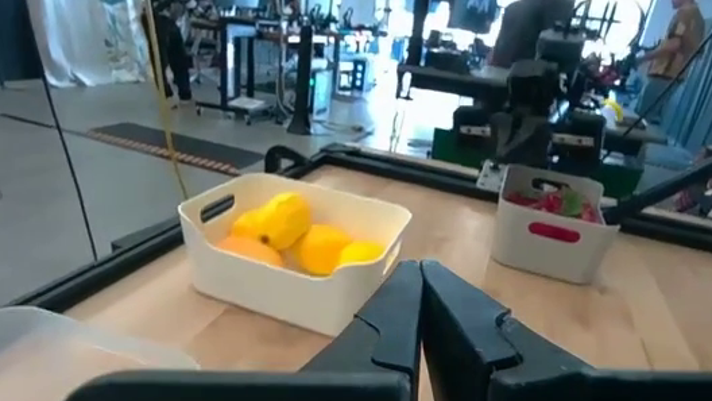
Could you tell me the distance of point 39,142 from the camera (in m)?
3.18

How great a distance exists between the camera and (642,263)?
0.57 meters

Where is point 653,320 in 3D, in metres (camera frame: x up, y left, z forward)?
(-0.129, -0.320, 0.447)

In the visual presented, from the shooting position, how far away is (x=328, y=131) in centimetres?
411.3

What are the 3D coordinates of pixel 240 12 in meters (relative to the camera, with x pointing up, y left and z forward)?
(1.740, 1.066, 4.150)

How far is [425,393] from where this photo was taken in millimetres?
328

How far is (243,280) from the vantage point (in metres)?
0.39

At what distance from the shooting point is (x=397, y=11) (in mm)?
4596

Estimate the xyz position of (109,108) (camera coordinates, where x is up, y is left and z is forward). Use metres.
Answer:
(0.854, 2.296, 4.205)

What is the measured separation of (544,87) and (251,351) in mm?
437

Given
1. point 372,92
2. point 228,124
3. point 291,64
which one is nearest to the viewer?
point 228,124

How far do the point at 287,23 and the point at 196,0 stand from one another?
796 millimetres

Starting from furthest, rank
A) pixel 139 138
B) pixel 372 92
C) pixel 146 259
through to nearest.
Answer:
pixel 372 92 > pixel 139 138 > pixel 146 259

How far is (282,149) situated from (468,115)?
1.092 feet

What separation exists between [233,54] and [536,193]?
421.1cm

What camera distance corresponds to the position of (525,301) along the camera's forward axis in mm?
457

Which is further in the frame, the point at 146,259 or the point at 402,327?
the point at 146,259

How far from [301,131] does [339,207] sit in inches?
147.63

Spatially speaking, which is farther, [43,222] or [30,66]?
[30,66]

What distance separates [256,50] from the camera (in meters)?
4.69

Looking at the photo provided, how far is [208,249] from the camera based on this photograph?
15.25 inches

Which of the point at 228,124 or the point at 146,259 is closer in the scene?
the point at 146,259

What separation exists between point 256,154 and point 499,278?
3.12 metres
